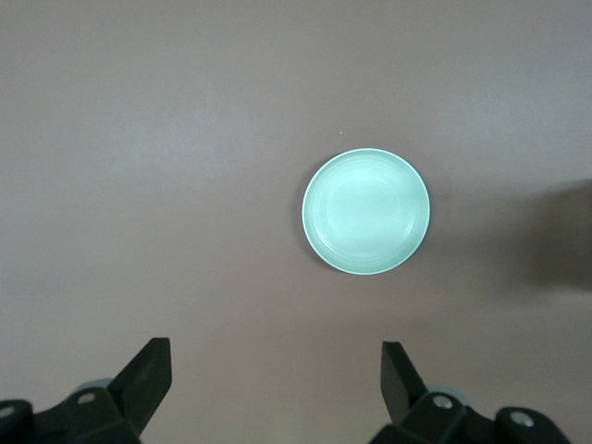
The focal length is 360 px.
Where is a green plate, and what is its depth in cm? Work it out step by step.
Position in the image: (366, 201)
Endpoints: (302, 211), (429, 211)
Size in the image = 429 - 302 = 127 px
Real size ≈ 18.4 cm
Distance = focal length × real size / size in the image = 360 × 18.4 / 127 = 52.2 cm
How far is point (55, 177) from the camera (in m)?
0.551
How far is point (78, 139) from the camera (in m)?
0.542
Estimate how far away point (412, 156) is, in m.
0.527
